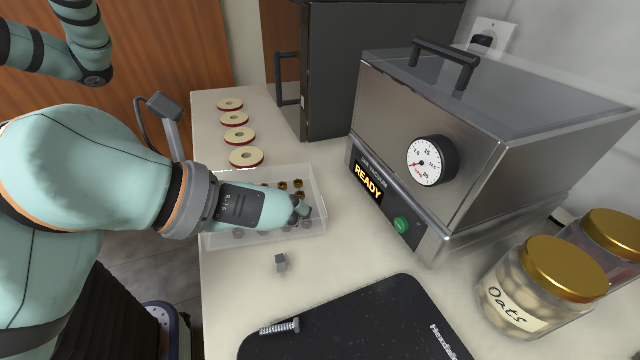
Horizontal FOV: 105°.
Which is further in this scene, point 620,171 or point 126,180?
point 620,171

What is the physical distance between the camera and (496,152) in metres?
0.22

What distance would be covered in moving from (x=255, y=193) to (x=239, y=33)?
110.5cm

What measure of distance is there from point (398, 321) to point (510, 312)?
0.12m

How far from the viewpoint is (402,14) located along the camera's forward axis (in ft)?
1.49

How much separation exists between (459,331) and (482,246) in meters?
0.13

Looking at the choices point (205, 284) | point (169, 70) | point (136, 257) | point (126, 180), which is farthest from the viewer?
point (136, 257)

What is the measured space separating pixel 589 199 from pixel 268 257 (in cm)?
52.6

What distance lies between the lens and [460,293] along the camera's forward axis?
12.41 inches

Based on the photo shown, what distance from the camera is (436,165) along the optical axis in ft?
0.83

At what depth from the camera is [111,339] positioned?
1.885ft

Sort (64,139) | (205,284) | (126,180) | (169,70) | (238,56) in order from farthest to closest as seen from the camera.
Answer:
(238,56)
(169,70)
(205,284)
(126,180)
(64,139)

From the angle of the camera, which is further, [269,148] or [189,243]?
[189,243]

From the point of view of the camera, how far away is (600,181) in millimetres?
391

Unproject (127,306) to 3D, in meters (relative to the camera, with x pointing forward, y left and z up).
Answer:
(0.669, 0.521, -0.342)

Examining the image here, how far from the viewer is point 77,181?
138 mm

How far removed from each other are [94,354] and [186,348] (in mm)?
450

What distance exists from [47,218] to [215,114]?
1.824 ft

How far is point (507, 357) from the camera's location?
0.27 metres

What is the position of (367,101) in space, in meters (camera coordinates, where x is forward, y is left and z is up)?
(0.384, -0.074, 0.122)

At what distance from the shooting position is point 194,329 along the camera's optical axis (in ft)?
3.42

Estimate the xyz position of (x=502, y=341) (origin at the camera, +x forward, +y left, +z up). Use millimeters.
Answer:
(276, -204, -181)

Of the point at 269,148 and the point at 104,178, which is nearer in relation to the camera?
the point at 104,178
